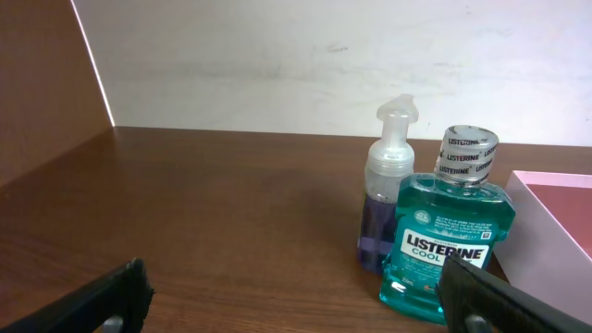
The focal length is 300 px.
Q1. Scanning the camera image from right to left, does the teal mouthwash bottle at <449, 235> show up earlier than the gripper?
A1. Yes

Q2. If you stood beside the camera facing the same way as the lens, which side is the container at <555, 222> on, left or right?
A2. Right

